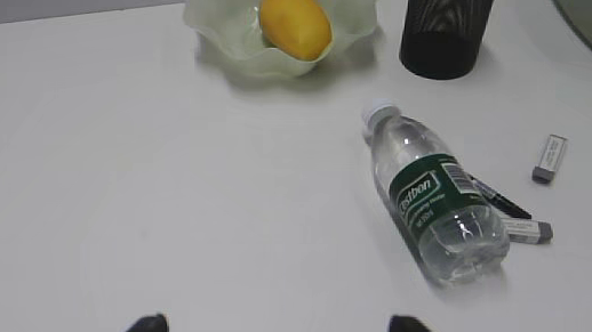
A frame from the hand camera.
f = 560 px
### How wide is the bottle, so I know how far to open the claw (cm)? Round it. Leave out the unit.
6

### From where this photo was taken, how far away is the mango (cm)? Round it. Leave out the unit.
56

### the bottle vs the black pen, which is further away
black pen

